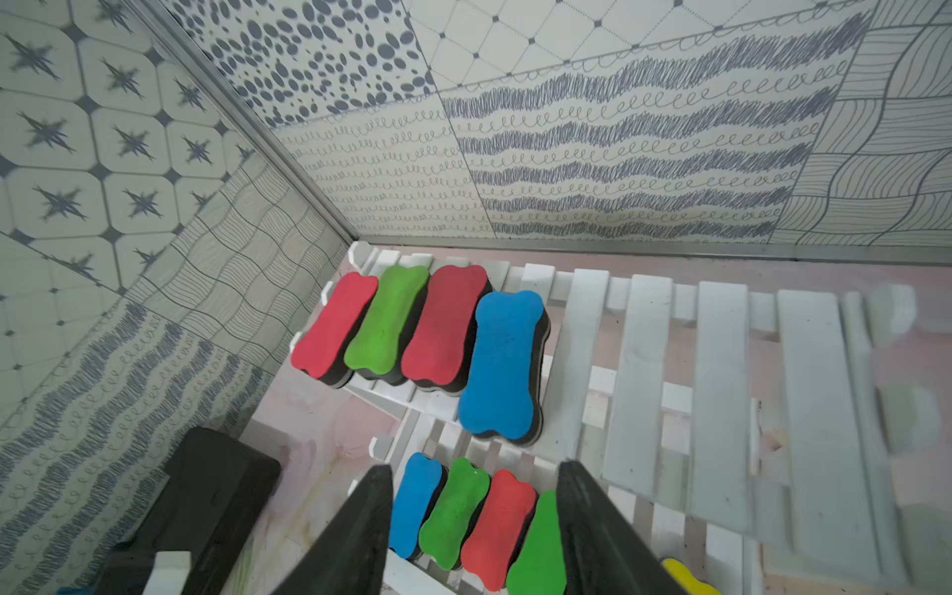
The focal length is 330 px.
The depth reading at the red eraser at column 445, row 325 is 7.4 inches.
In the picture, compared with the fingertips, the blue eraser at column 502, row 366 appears higher.
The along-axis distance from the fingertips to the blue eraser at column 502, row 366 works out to 2.7 inches.
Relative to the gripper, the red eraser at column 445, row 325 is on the left.
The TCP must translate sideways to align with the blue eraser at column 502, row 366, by 0.6 inches to the right.
